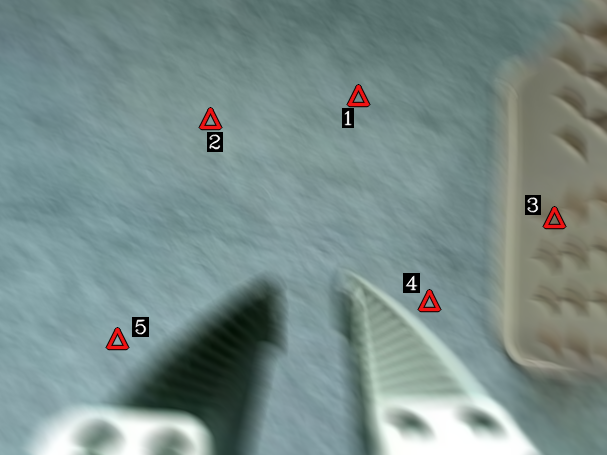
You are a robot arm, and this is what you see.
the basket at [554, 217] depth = 0.158 m
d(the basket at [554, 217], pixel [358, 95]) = 0.100 m
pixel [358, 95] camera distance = 0.204 m
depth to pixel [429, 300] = 0.189 m
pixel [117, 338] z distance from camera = 0.182 m
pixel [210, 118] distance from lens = 0.200 m
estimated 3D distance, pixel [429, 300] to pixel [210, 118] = 0.130 m
